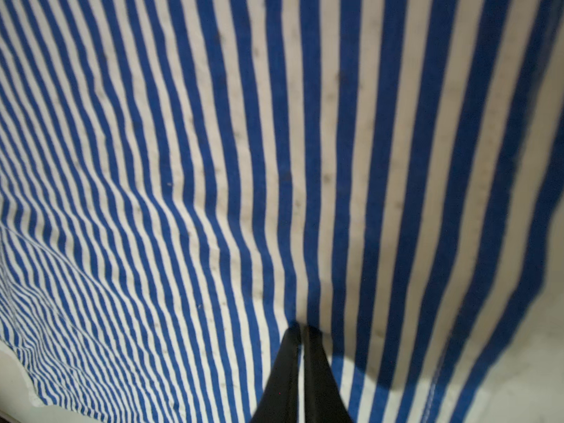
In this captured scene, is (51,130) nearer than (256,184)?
No

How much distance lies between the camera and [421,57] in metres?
0.05

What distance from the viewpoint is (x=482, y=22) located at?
4.4 cm

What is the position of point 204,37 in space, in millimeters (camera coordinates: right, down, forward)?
(-22, -46, 67)

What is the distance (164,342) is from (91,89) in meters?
0.12

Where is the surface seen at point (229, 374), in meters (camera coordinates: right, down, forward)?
(-0.026, 0.078, 0.125)

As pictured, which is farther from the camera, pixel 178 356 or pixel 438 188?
pixel 178 356

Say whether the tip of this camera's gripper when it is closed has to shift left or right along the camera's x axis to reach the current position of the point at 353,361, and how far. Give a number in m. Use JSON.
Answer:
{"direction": "right", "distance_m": 0.021}

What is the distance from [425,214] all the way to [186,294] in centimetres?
10.4

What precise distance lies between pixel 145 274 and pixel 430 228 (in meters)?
0.12

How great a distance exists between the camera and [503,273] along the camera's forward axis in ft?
0.19

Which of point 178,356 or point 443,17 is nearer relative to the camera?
point 443,17

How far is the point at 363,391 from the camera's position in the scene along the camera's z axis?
94 mm

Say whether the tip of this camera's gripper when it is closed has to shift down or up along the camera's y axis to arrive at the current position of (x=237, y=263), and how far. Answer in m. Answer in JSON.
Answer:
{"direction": "up", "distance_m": 0.030}

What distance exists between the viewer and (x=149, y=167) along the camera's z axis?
94mm

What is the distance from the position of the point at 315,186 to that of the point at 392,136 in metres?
0.02

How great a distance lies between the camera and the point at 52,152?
112 mm

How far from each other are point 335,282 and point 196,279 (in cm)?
6.1

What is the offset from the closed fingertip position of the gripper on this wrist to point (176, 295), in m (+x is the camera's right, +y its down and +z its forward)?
(-0.056, -0.011, 0.022)

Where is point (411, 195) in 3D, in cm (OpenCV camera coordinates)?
(3.5, -0.4, 6.1)

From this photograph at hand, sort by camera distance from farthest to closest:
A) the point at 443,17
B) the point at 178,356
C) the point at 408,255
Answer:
the point at 178,356 → the point at 408,255 → the point at 443,17

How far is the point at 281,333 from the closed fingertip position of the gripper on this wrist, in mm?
7

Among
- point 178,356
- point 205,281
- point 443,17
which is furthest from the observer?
point 178,356

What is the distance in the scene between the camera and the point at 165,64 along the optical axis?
2.95 inches

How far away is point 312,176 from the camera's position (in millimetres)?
69

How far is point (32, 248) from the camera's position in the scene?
0.504ft

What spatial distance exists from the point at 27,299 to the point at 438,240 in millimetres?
264
